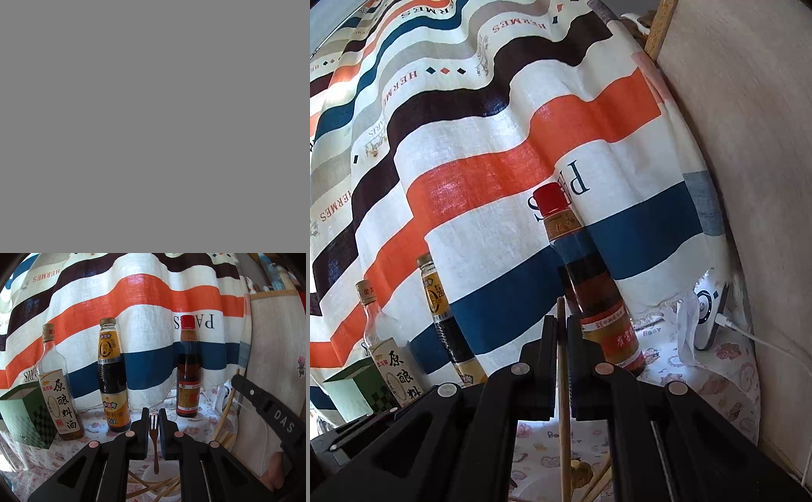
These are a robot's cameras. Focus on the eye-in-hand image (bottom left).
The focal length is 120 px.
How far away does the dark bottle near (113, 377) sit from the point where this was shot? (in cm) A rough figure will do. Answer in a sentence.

In this image, the depth of the dark bottle near (113, 377) is roughly 21 cm.

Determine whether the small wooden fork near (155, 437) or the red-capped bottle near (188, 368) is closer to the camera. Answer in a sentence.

Of the small wooden fork near (155, 437) and the red-capped bottle near (188, 368), the camera is closer to the small wooden fork.

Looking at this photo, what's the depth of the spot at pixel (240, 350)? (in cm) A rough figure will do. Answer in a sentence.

The estimated depth of the spot at pixel (240, 350) from the camera is 24 cm.

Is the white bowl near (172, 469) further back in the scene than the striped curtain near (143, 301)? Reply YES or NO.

YES.

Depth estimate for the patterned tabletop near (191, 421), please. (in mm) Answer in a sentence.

The range from the camera to the patterned tabletop near (191, 421) is 271 mm.

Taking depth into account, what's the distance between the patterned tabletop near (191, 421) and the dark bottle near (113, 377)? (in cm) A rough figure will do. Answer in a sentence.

The vector from the patterned tabletop near (191, 421) to the dark bottle near (113, 377) has a length of 21 cm.

